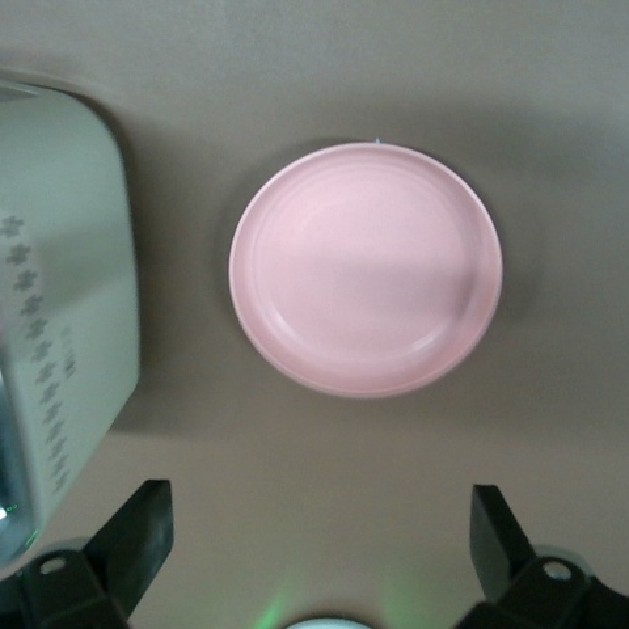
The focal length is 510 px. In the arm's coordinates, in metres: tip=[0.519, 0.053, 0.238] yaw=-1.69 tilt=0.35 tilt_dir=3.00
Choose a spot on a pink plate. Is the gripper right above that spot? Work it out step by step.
Pink plate: at (366, 254)
Spot straight below the gripper: (340, 268)
Gap right in the picture ≈ 0.020 m
Gap up in the picture ≈ 0.009 m
Picture right, in the arm's axes = (cos(yaw), sin(yaw)) = (cos(-1.69), sin(-1.69)) = (-0.119, -0.993)
Picture up, in the arm's axes = (-sin(yaw), cos(yaw)) = (0.993, -0.119)
Move = gap right × picture right + gap up × picture up = 0.020 × (-0.119, -0.993) + 0.009 × (0.993, -0.119) = (0.007, -0.021) m
New position = tip + move = (0.519, 0.053) + (0.007, -0.021) = (0.526, 0.032) m
Distance to move = √(0.007² + (-0.021)²) = 0.022 m
Lined up (within 0.02 m)? 0.022 ≥ 0.02, so no
